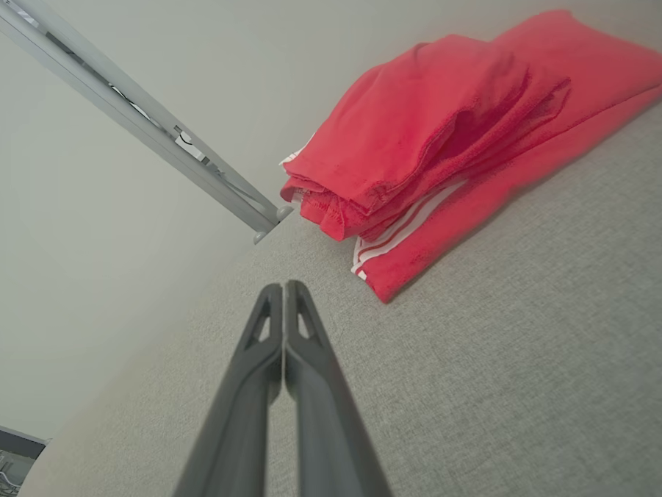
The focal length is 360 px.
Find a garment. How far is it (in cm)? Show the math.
Position in the image: (456, 130)
Edges: (320, 228), (590, 28)
Size in the image = √((590 - 320)² + (228 - 28)²) = 336 px
Real size ≈ 22.6 cm
Depth = focal length · real size / size in the image = 360 · 22.6 / 336 = 24.2 cm
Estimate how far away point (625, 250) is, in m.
0.163
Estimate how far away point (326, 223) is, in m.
0.262
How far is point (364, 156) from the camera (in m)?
0.252
